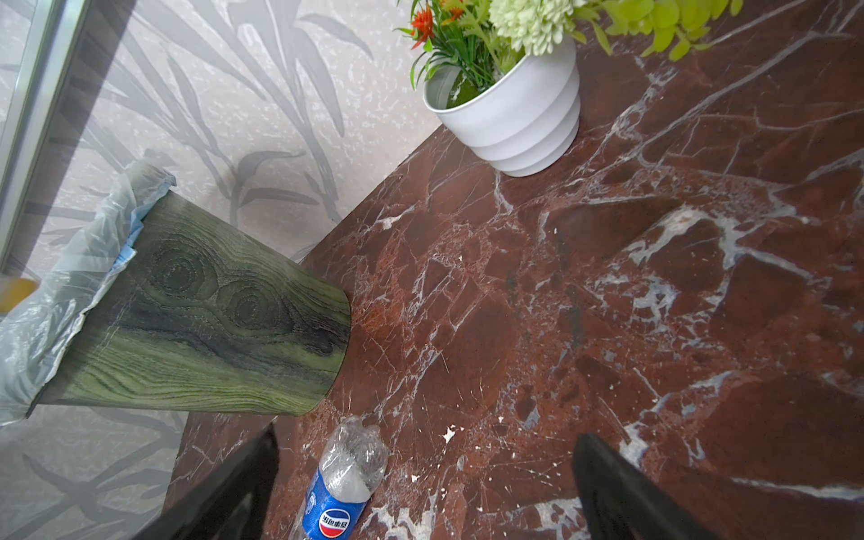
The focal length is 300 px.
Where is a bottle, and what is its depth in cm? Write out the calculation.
Position in the image: (349, 475)
Edge pixels: (315, 474), (370, 497)
Size in the image = sqrt((370 - 315)**2 + (497 - 474)**2) = 60 px
Actual size ~ 5.5 cm
Distance = focal length * actual size / size in the image = 300 * 5.5 / 60 = 27.5 cm
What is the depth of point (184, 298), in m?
0.276
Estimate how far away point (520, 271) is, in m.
0.284
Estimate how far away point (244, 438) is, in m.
0.499
